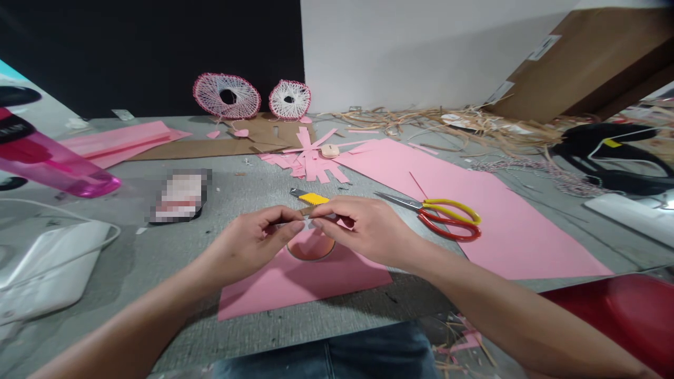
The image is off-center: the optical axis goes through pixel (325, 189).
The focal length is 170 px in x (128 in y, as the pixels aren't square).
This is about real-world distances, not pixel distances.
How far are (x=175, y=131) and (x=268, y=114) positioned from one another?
1.062ft

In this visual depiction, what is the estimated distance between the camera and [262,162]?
0.437 meters

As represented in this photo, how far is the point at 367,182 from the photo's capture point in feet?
1.283

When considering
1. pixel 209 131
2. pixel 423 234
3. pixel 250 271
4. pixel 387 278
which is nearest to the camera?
pixel 250 271

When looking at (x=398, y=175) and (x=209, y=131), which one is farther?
(x=209, y=131)

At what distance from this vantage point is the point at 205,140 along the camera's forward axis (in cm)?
51.3

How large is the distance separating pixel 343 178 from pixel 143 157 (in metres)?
0.520

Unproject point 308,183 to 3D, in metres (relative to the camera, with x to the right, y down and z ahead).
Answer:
(-0.040, -0.017, 0.383)

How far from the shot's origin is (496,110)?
29.87 inches

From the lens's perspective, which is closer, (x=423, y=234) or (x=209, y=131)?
(x=423, y=234)

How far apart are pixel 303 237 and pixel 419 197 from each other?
10.43 inches

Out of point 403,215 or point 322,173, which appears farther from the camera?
point 322,173

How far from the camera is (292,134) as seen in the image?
1.779 ft

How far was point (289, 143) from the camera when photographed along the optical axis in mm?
495

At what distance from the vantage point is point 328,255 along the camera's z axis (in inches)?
10.12

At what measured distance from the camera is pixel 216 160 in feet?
1.437

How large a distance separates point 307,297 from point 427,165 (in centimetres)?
46.9

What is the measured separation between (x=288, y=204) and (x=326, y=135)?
1.179 ft

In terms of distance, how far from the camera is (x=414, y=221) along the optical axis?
1.035 feet

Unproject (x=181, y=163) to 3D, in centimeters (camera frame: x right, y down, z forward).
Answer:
(-36.2, -8.4, 41.7)

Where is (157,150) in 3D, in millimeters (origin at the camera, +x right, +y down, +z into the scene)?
(-463, -140, 456)

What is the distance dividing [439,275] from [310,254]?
6.65 inches

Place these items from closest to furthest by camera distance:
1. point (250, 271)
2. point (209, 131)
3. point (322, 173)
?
point (250, 271)
point (322, 173)
point (209, 131)
